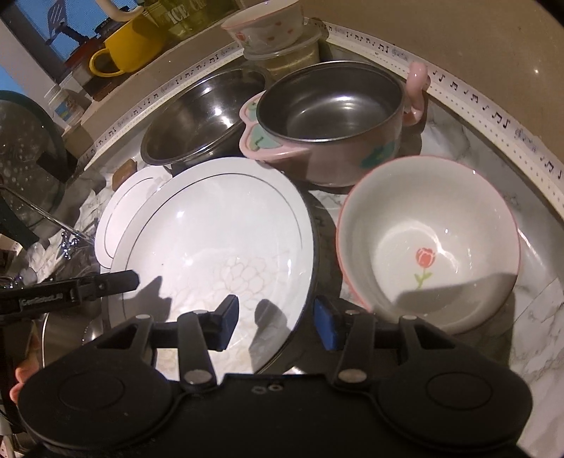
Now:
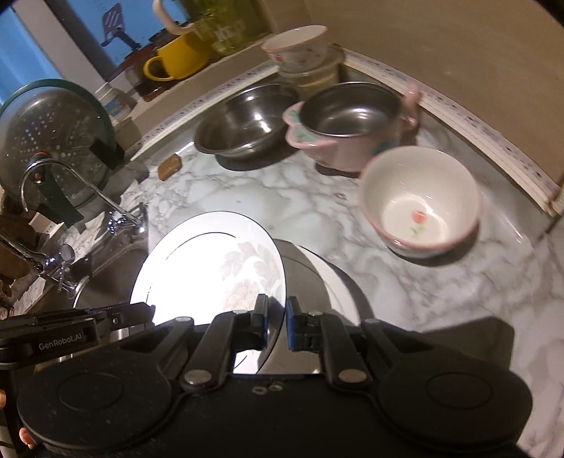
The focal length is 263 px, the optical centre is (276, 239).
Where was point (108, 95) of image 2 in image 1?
[58, 98]
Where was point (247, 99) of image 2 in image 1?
[204, 91]
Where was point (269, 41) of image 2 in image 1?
[232, 18]
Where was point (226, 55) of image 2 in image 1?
[183, 39]
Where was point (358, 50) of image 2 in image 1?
[343, 22]
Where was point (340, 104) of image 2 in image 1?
[317, 91]
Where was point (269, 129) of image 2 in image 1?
[231, 126]
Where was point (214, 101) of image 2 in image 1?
[170, 95]
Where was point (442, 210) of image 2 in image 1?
[458, 247]
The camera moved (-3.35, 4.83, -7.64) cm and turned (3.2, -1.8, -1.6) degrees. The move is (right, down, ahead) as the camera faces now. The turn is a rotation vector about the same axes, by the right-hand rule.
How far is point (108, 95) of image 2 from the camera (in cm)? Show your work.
In image 1: (58, 98)
Lens distortion: too large to triangulate
Depth ≈ 39.7 cm
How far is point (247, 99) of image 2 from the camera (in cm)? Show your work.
In image 1: (204, 91)
Lens distortion: too large to triangulate
Depth ≈ 43.2 cm
